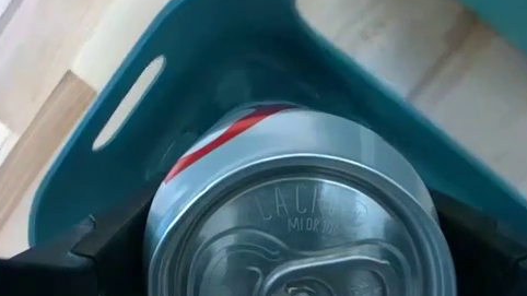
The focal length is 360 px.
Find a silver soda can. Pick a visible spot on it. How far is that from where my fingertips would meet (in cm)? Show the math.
Where the fingertips would meet: at (281, 189), depth: about 11.0 cm
Silver soda can: at (293, 236), depth: about 6.9 cm
Forward = object depth - fingertip depth = 6.9 - 11.0 = -4.1 cm
Right of the fingertips: about -0.1 cm
Down from the fingertips: about 0.2 cm
Distance = sqrt(forward^2 + right^2 + down^2) = sqrt((-4.1)^2 + (-0.1)^2 + 0.2^2) = 4.1 cm
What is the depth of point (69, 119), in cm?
20.8
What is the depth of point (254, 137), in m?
0.073
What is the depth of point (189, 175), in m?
0.073
